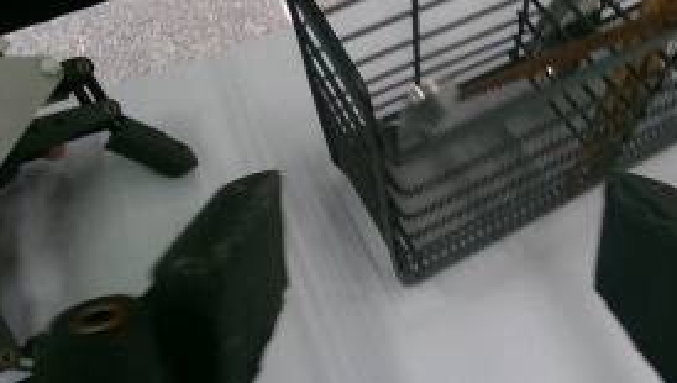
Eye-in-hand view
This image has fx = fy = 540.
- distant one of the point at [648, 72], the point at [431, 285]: The point at [431, 285].
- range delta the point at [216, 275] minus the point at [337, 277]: -18 cm.
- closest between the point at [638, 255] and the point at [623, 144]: The point at [638, 255].
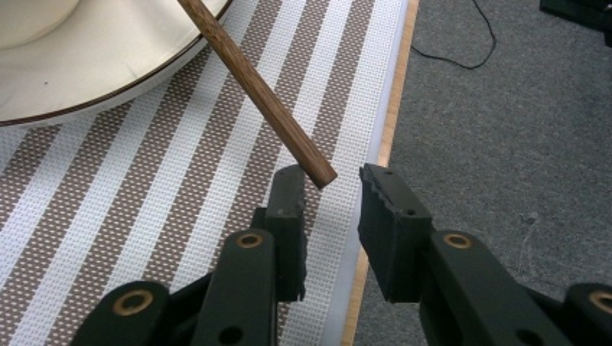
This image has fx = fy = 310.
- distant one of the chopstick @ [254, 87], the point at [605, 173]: The point at [605, 173].
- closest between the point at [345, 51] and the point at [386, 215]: The point at [386, 215].
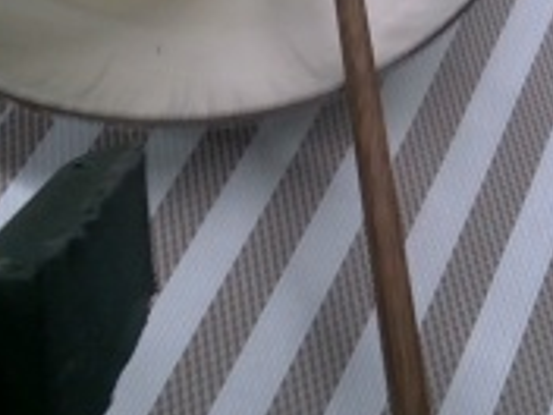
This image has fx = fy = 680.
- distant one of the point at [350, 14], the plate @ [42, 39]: The plate @ [42, 39].
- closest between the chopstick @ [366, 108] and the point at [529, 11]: The chopstick @ [366, 108].
